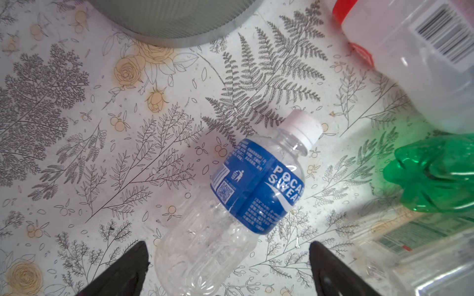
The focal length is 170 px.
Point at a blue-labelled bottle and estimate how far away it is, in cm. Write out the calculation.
Pixel: (255, 189)
Edges: (210, 181), (270, 230)
Size in pixels = √((270 − 210)² + (230 − 181)²) = 77 px
Real size ≈ 5.5 cm
Distance = focal length × real size / size in pixels = 170 × 5.5 / 77 = 12.1 cm
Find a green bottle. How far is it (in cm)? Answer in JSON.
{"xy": [418, 169], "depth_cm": 13.5}
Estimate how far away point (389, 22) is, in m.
0.123
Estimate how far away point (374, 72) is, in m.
0.166
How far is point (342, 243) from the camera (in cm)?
17.7
